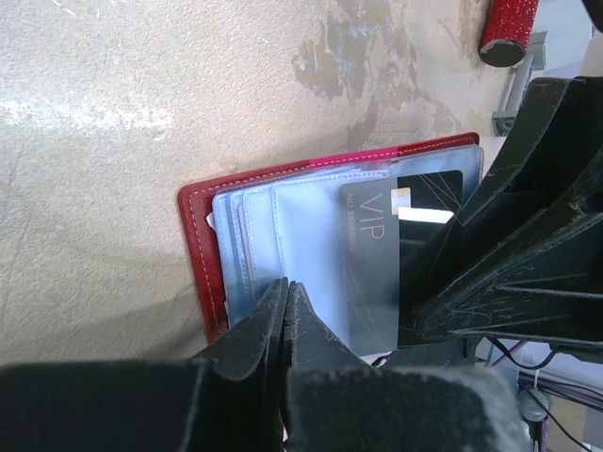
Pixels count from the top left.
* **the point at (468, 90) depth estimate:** 33.5 cm
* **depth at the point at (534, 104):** 16.1 cm
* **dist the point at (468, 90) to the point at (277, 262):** 28.5 cm
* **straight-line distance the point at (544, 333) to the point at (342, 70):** 15.4 cm
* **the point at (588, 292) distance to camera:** 14.2 cm
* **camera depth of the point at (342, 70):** 18.9 cm
